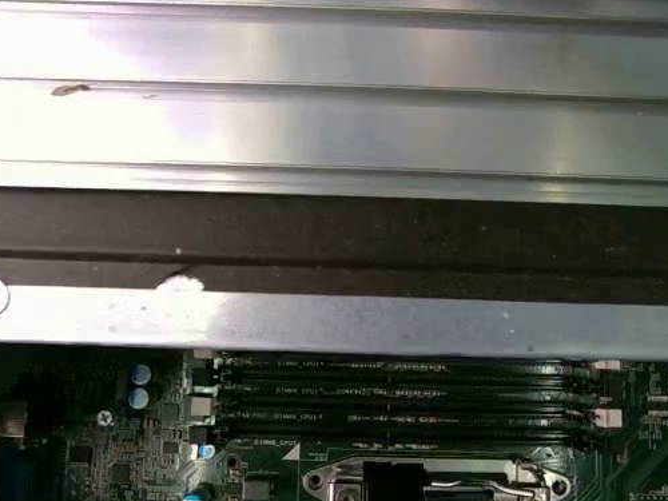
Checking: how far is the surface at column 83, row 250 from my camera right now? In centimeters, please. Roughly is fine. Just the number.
6
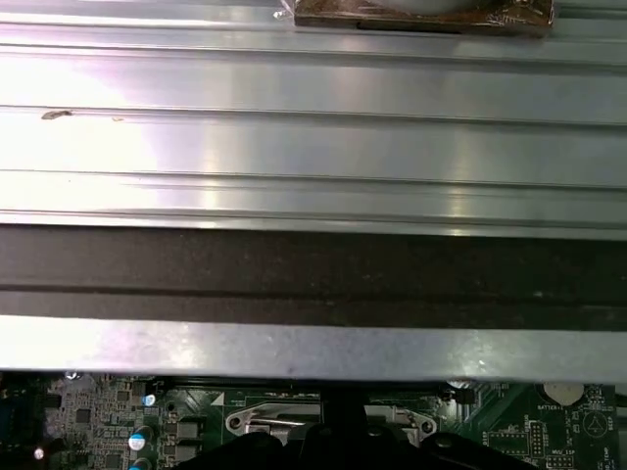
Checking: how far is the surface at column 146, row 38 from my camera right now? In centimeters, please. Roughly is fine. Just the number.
24
